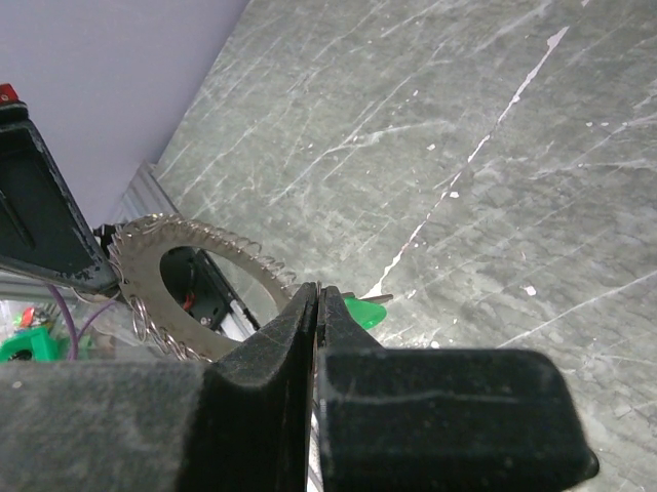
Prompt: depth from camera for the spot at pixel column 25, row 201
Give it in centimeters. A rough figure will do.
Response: 18

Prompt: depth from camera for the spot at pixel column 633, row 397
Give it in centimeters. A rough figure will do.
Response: 28

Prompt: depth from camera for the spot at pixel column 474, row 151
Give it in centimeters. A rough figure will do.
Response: 38

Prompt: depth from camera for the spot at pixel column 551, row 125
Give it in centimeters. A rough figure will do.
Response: 35

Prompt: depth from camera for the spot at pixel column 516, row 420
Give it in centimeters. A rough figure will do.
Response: 4

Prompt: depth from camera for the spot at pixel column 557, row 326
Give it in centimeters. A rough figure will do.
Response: 31

